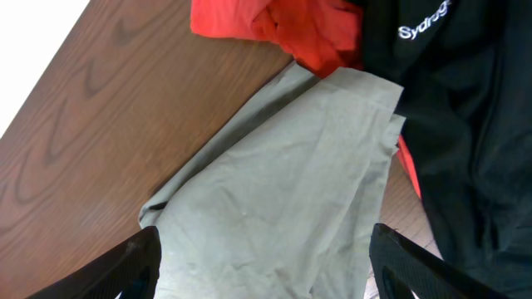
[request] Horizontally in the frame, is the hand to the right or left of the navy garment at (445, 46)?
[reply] left
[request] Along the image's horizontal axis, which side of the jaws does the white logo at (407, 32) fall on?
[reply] right
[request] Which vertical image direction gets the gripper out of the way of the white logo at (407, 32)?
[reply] down
